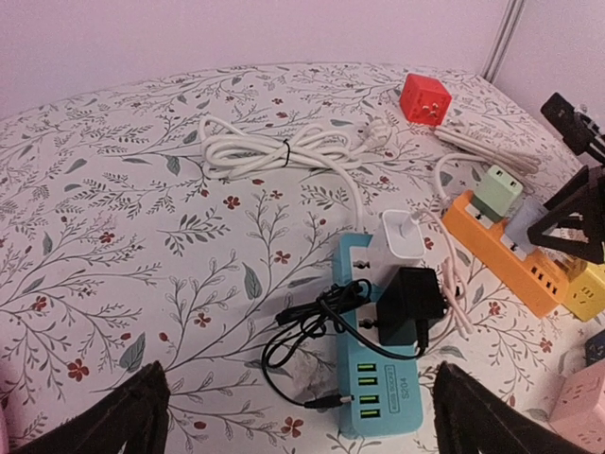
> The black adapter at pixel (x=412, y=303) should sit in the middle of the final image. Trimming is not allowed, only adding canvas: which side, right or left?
Right
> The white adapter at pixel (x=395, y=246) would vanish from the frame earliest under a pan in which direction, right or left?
Left
